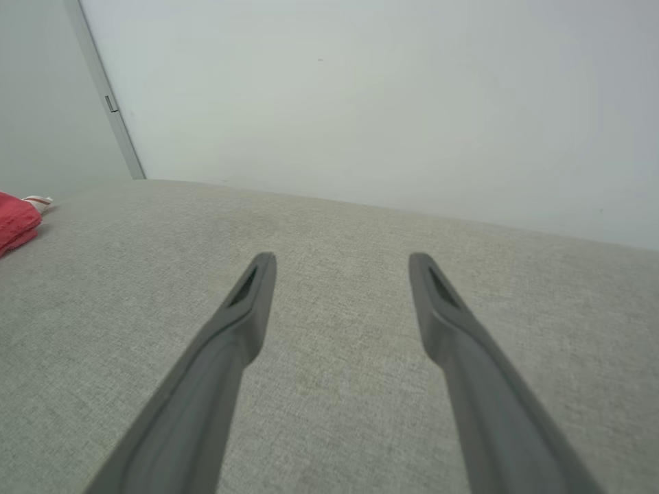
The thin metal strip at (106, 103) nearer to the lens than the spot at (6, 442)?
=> No
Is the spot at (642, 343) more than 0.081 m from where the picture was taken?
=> Yes
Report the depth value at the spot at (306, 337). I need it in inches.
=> 8.7 in, roughly.
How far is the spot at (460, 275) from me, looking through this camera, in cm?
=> The spot at (460, 275) sits about 26.6 cm away.
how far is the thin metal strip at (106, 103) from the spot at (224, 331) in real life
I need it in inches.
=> It's about 35.5 in.
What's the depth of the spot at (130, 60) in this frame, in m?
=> It's roughly 0.692 m from the lens.
